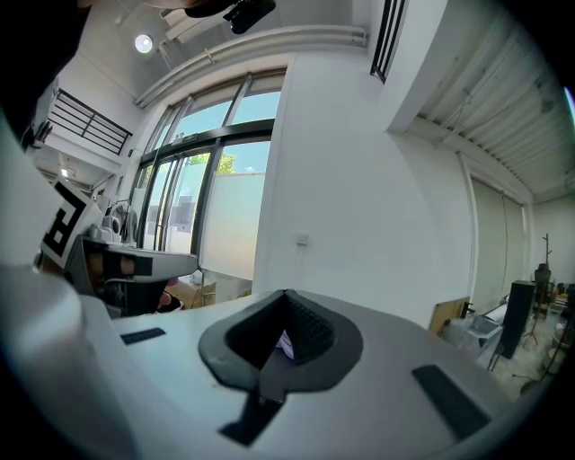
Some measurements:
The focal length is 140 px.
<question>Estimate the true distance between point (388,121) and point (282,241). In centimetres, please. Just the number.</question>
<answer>165.7</answer>
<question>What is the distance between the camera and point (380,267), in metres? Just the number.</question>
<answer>0.899</answer>
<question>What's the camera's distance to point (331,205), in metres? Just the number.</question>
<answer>1.027</answer>
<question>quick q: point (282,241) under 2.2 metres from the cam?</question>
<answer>Yes</answer>
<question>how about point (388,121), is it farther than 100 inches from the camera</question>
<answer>No</answer>
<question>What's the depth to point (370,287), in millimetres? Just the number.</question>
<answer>889</answer>
